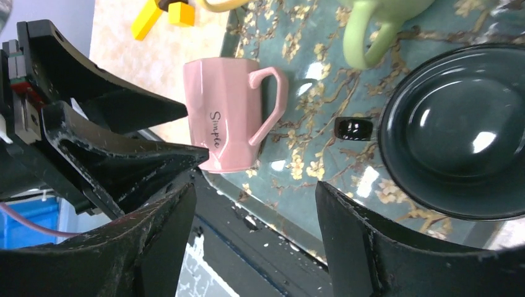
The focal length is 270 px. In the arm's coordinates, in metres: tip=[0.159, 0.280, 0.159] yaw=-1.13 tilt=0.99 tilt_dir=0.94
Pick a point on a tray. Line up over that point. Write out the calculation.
Tray: at (283, 32)
Going straight down, the gripper lands at: (342, 166)
Offset right in the picture ≈ -0.063 m
Offset up in the picture ≈ 0.143 m
Picture right, in the arm's axes = (cos(yaw), sin(yaw)) = (cos(-1.13), sin(-1.13)) = (0.427, -0.904)
Picture up, in the arm's axes = (-sin(yaw), cos(yaw)) = (0.904, 0.427)
Move = offset right * picture right + offset up * picture up = -0.063 * (0.427, -0.904) + 0.143 * (0.904, 0.427) = (0.102, 0.118) m
New position = tip + move = (0.159, 0.280) + (0.102, 0.118) = (0.261, 0.398) m
Distance to move = sqrt(0.102^2 + 0.118^2) = 0.156 m
Already lined up (within 0.02 m)? 0.156 >= 0.02, so no
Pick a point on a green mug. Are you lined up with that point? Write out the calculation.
Green mug: at (394, 12)
Going straight down, the gripper lands at: (342, 166)
Offset right in the picture ≈ 0.056 m
Offset up in the picture ≈ 0.113 m
Picture right, in the arm's axes = (cos(yaw), sin(yaw)) = (cos(-1.13), sin(-1.13)) = (0.427, -0.904)
Picture up, in the arm's axes = (-sin(yaw), cos(yaw)) = (0.904, 0.427)
Move = offset right * picture right + offset up * picture up = 0.056 * (0.427, -0.904) + 0.113 * (0.904, 0.427) = (0.126, -0.002) m
New position = tip + move = (0.159, 0.280) + (0.126, -0.002) = (0.285, 0.278) m
Distance to move = sqrt(0.126^2 + (-0.002)^2) = 0.126 m
Lined up (within 0.02 m)? 0.126 >= 0.02, so no
